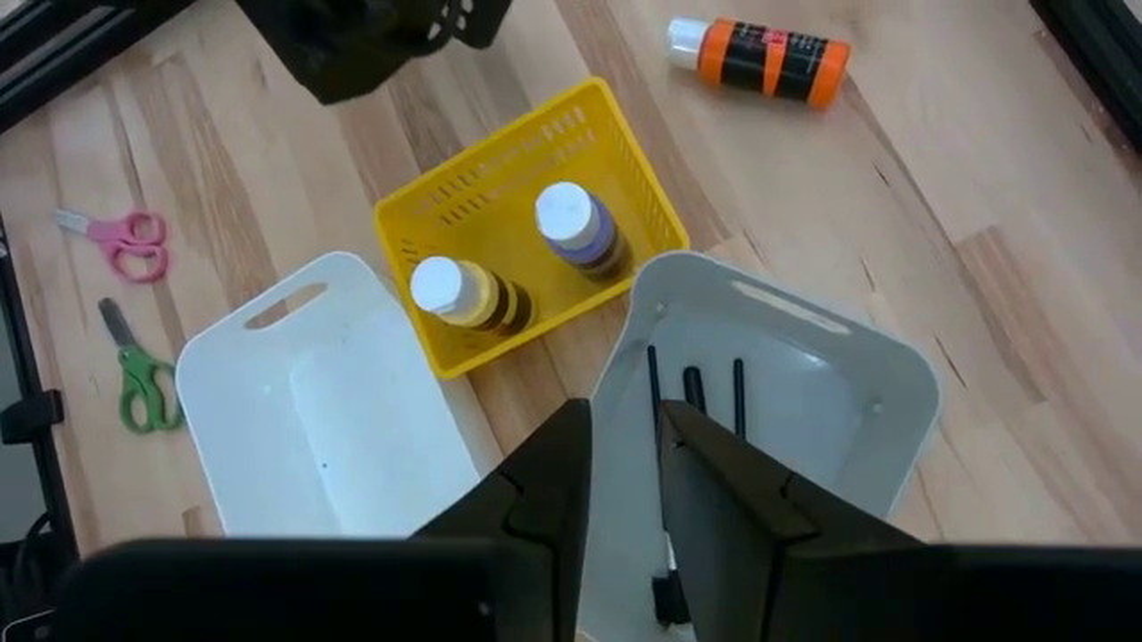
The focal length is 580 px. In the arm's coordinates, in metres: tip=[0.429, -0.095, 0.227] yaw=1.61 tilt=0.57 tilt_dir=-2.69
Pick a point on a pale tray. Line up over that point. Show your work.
Pale tray: at (893, 411)
Going straight down, the gripper lands at: (691, 418)
Offset right in the picture ≈ 0.097 m
Offset up in the picture ≈ 0.003 m
Picture right, in the arm's axes = (cos(yaw), sin(yaw)) = (cos(1.61), sin(1.61)) = (-0.039, 0.999)
Picture up, in the arm's axes = (-sin(yaw), cos(yaw)) = (-0.999, -0.039)
Move = offset right · picture right + offset up · picture up = 0.097 · (-0.039, 0.999) + 0.003 · (-0.999, -0.039) = (-0.007, 0.097) m
Target = tip + move = (0.429, -0.095) + (-0.007, 0.097) = (0.422, 0.002) m
Distance to move = √((-0.007)² + 0.097²) = 0.097 m
Lined up before the move (within 0.02 m)? 0.097 ≥ 0.02, so no
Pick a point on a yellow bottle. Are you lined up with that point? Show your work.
Yellow bottle: at (461, 295)
Going straight down, the gripper lands at: (691, 418)
Offset right in the picture ≈ -0.099 m
Offset up in the picture ≈ 0.057 m
Picture right, in the arm's axes = (cos(yaw), sin(yaw)) = (cos(1.61), sin(1.61)) = (-0.039, 0.999)
Picture up, in the arm's axes = (-sin(yaw), cos(yaw)) = (-0.999, -0.039)
Move = offset right · picture right + offset up · picture up = -0.099 · (-0.039, 0.999) + 0.057 · (-0.999, -0.039) = (-0.053, -0.101) m
Target = tip + move = (0.429, -0.095) + (-0.053, -0.101) = (0.376, -0.196) m
Distance to move = √((-0.053)² + (-0.101)²) = 0.114 m
Lined up (within 0.02 m)? 0.114 ≥ 0.02, so no
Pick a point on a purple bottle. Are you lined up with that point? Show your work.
Purple bottle: at (580, 222)
Going straight down, the gripper lands at: (691, 418)
Offset right in the picture ≈ -0.040 m
Offset up in the picture ≈ 0.087 m
Picture right, in the arm's axes = (cos(yaw), sin(yaw)) = (cos(1.61), sin(1.61)) = (-0.039, 0.999)
Picture up, in the arm's axes = (-sin(yaw), cos(yaw)) = (-0.999, -0.039)
Move = offset right · picture right + offset up · picture up = -0.040 · (-0.039, 0.999) + 0.087 · (-0.999, -0.039) = (-0.085, -0.043) m
Target = tip + move = (0.429, -0.095) + (-0.085, -0.043) = (0.344, -0.138) m
Distance to move = √((-0.085)² + (-0.043)²) = 0.095 m
Lined up (within 0.02 m)? 0.095 ≥ 0.02, so no
